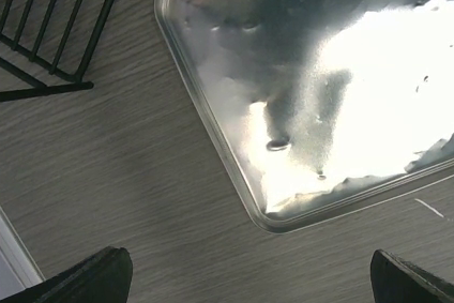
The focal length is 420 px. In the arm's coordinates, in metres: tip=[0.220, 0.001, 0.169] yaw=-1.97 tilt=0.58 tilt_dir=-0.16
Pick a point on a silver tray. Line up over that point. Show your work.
Silver tray: pixel (342, 70)
Where the gripper would land: (286, 161)
Error right in the picture ≈ 0.034 m
Error up in the picture ≈ 0.062 m
Picture right, in the arm's axes = (cos(yaw), sin(yaw)) = (cos(-1.97), sin(-1.97)) = (-0.389, -0.921)
Picture up, in the arm's axes = (-sin(yaw), cos(yaw)) = (0.921, -0.389)
Move = error right × picture right + error up × picture up = 0.034 × (-0.389, -0.921) + 0.062 × (0.921, -0.389) = (0.044, -0.055) m
Goal = tip + move = (0.220, 0.001) + (0.044, -0.055) = (0.264, -0.054) m
Length of the move = √(0.044² + (-0.055)²) = 0.070 m
Lined up before the move (within 0.02 m)? 0.070 ≥ 0.02, so no
